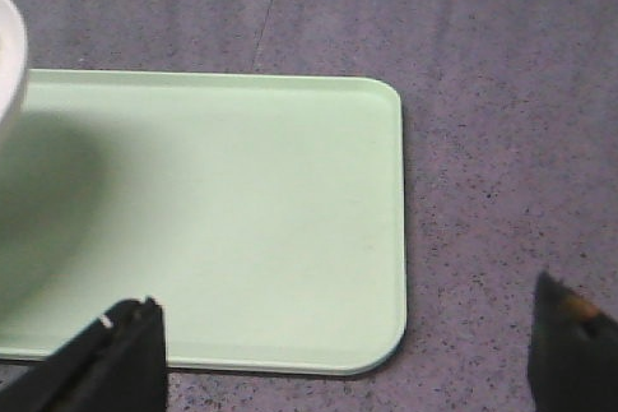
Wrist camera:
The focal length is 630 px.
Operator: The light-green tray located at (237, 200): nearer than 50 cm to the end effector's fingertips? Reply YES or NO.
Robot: YES
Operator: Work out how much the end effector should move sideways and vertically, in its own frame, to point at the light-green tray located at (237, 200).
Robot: left 6.7 cm, down 9.6 cm
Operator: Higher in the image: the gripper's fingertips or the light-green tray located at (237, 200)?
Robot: the light-green tray located at (237, 200)
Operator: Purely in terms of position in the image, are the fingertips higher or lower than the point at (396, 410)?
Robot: higher
